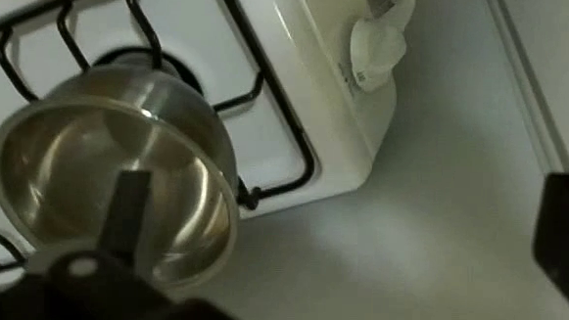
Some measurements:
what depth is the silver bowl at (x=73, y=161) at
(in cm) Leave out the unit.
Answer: 52.9
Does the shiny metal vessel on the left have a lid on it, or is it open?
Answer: The metal vessel is open, with no lid on it.
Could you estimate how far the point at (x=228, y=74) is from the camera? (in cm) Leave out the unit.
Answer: 54.9
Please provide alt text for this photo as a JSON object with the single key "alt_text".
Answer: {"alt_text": "A shiny metal pot on a white gas stove with black grates, beside a grey surface, with dark gripper parts at the edge of the view."}
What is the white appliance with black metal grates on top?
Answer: It is a gas stove.
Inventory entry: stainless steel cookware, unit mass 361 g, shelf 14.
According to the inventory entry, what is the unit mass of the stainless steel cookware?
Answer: The unit mass of the stainless steel cookware is 361 g.
